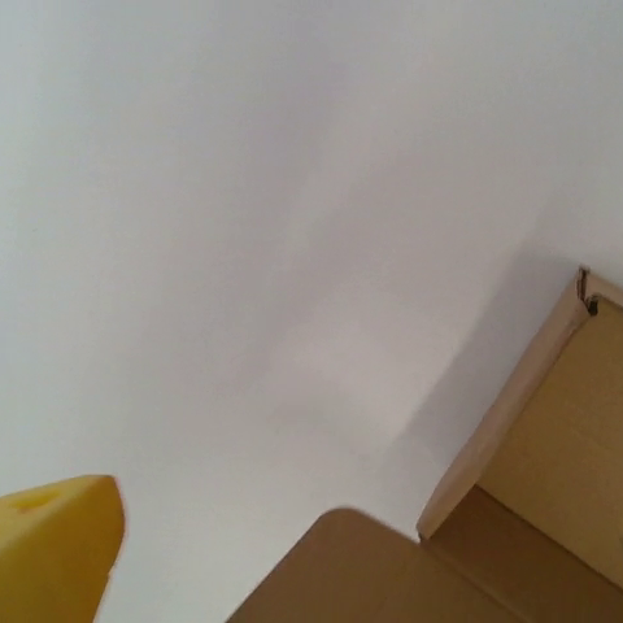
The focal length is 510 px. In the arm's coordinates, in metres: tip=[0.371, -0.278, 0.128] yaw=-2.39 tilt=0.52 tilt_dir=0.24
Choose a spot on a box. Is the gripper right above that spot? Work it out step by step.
Box: at (619, 390)
Going straight down, the gripper lands at: (509, 346)
Offset right in the image ≈ 0.038 m
Offset up in the image ≈ -0.011 m
Image right, in the arm's axes = (cos(yaw), sin(yaw)) = (cos(-2.39), sin(-2.39)) = (-0.731, -0.683)
Image up, in the arm's axes = (-sin(yaw), cos(yaw)) = (0.683, -0.731)
Move = offset right * image right + offset up * image up = 0.038 * (-0.731, -0.683) + (-0.011) * (0.683, -0.731) = (-0.035, -0.018) m
New position = tip + move = (0.371, -0.278) + (-0.035, -0.018) = (0.336, -0.296) m
Length of the move = sqrt((-0.035)^2 + (-0.018)^2) = 0.039 m
Lined up (within 0.02 m)? 0.039 >= 0.02, so no
